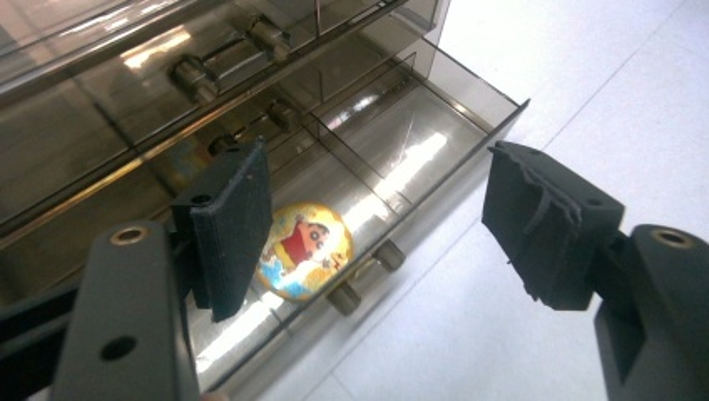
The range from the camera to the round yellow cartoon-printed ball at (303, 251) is 0.158 metres.
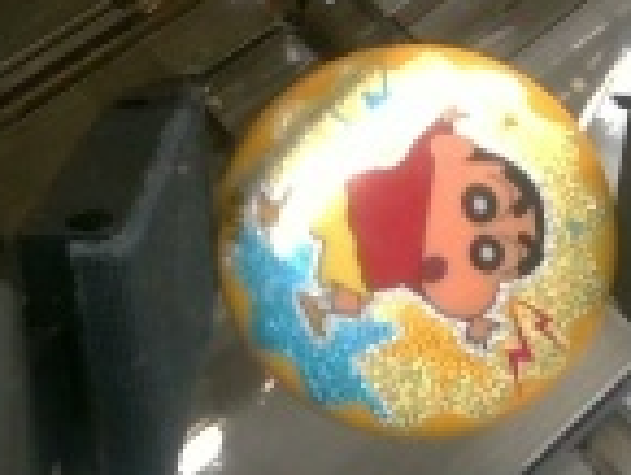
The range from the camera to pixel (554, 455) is 0.122 metres.
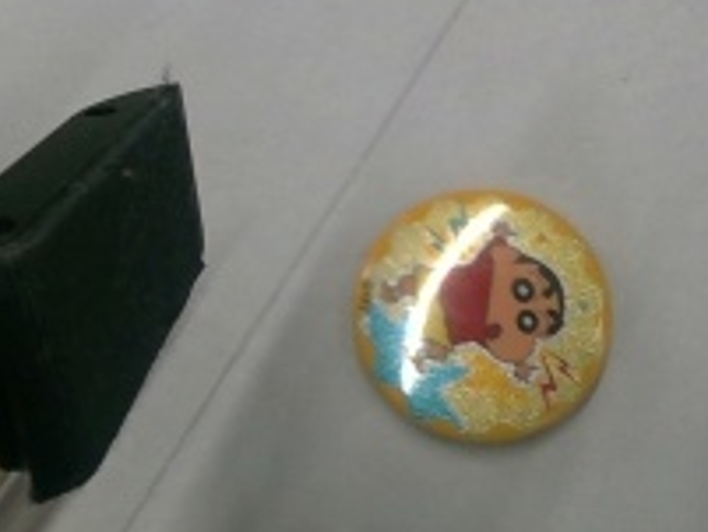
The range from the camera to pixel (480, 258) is 0.131 metres.
